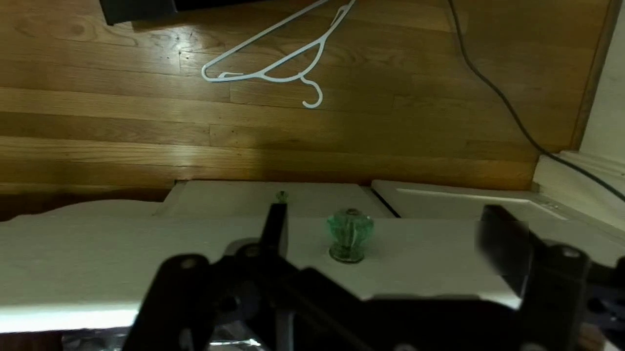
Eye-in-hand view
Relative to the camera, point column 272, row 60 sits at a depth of 0.856 metres.
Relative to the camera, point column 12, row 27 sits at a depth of 0.752 metres.
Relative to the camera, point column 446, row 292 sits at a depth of 0.206 metres.
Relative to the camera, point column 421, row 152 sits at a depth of 0.998 metres.
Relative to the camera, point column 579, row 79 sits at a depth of 1.009 metres.
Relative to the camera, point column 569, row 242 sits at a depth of 0.764 metres.
